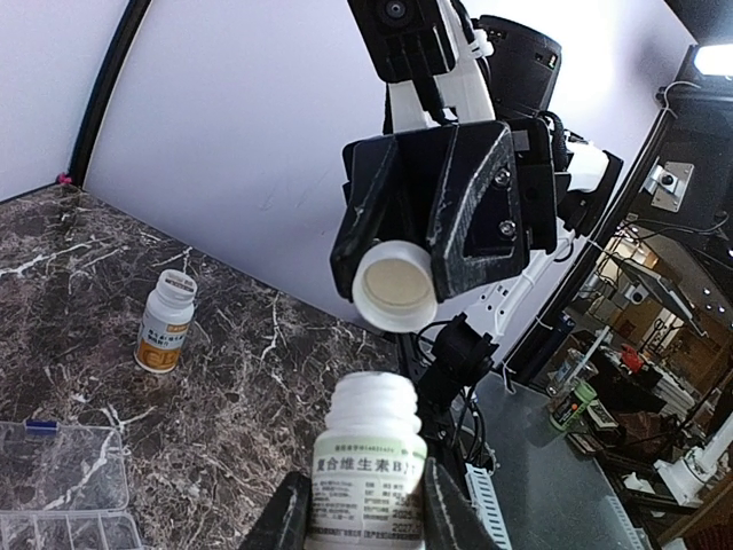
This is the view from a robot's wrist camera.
Operator: At what distance from the camera does pixel [55, 34] appear (inches)? Just the number.
Robot: 15.5
Operator: Say how much deeper pixel [124, 476] sits than pixel [394, 33]. Answer in inches. Just the number.
Robot: 4.7
Operator: Along the viewing direction, how far away is the organiser box seen at [52, 493] (inches)? Just the number.
Robot: 8.0
Operator: Find the depth of pixel [81, 107]. Answer in inches. Just the number.
Robot: 22.4
Operator: Tell me how far into the scene the white bottle seen at [364, 458] sits, measured from the camera. Answer in inches. Just the number.
Robot: 3.2
Operator: farther from camera: pixel [69, 182] or pixel [125, 282]?
Robot: pixel [69, 182]
Operator: Pixel [370, 431] — depth (inches)? Just the number.
Robot: 3.4
Operator: What is the Euclidean distance between the white bottle seen at [364, 458] and pixel [394, 33] (inches)? Just the number.
Robot: 5.9
